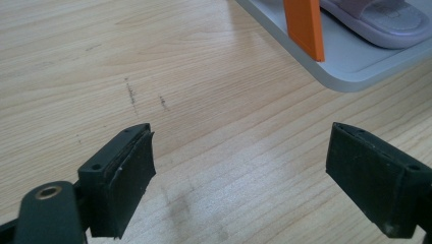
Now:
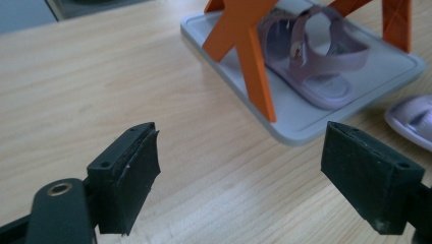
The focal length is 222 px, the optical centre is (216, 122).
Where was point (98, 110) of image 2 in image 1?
[107, 49]
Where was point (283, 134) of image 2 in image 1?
[334, 75]
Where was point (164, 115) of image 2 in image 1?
[184, 55]
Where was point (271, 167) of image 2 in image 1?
[317, 115]
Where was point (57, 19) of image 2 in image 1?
out of view
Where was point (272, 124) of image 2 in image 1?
[319, 64]
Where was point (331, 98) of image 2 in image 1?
[400, 31]
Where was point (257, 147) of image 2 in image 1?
[298, 92]
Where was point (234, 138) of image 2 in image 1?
[270, 81]
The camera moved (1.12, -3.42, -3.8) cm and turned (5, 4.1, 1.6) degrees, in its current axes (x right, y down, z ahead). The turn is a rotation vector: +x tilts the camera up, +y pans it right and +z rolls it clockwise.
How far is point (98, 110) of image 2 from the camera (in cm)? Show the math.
Same point in image 1: (107, 49)
Lens distortion: small
Corrected for the turn = (107, 49) rotated by (-5, -4.1, -1.6) degrees = (88, 71)
Shift in y = 71 - 110 = -39 px
Pixels from centre = 71 - 122 = -51 px
Depth = (focal length * move down - pixels from centre * move ahead) / shift = (222 * (-3.42) - (-51) * (-3.8)) / (-39) = (-759.24 - 193.8) / (-39) = -953.04 / (-39) = 24.4 cm
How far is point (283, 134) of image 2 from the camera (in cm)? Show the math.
Same point in image 1: (334, 75)
Lens distortion: small
Corrected for the turn = (334, 75) rotated by (-5, -4.1, -1.6) degrees = (312, 93)
Shift in y = 93 - 134 = -41 px
Pixels from centre = 93 - 122 = -29 px
Depth = (focal length * move down - pixels from centre * move ahead) / shift = (222 * (-3.42) - (-29) * (-3.8)) / (-41) = (-759.24 - 110.2) / (-41) = -869.44 / (-41) = 21.2 cm
